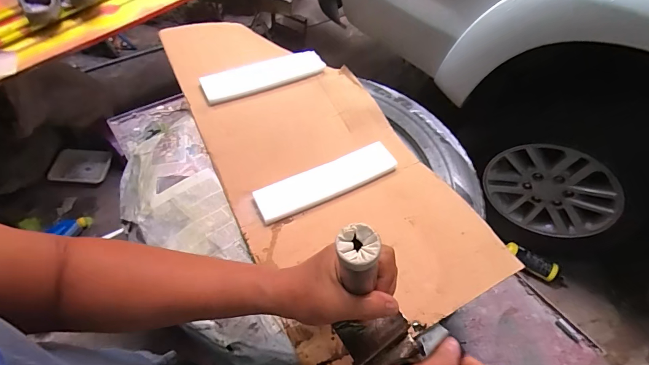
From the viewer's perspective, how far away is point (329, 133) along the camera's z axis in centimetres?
78.5

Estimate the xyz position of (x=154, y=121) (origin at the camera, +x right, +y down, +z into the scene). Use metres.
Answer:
(-0.512, -0.184, 1.045)

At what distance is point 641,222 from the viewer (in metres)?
1.25

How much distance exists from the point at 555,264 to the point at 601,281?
1.179 feet

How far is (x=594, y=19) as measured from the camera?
91.1 cm

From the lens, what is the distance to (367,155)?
0.72 metres

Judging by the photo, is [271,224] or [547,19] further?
[547,19]

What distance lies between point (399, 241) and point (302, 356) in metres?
0.24

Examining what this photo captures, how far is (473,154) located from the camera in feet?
5.08

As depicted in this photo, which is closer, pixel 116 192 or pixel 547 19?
pixel 547 19

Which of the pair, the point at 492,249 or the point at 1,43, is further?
the point at 1,43

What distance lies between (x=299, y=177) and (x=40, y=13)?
42.95 inches

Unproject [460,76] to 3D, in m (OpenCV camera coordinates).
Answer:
(0.475, -0.372, 1.218)

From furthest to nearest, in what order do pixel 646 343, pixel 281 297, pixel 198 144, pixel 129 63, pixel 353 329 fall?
pixel 129 63, pixel 646 343, pixel 198 144, pixel 353 329, pixel 281 297

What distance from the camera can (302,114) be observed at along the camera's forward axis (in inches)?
31.16

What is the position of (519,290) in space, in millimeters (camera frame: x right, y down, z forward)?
(446, 249, 796)

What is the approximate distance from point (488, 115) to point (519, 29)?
403 millimetres

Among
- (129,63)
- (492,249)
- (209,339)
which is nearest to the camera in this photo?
(209,339)

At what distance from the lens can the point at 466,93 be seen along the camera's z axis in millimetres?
1237

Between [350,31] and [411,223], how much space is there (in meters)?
2.25

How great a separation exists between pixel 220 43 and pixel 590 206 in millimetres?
1392

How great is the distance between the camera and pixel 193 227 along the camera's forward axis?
59.8cm

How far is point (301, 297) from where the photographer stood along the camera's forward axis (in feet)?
1.04
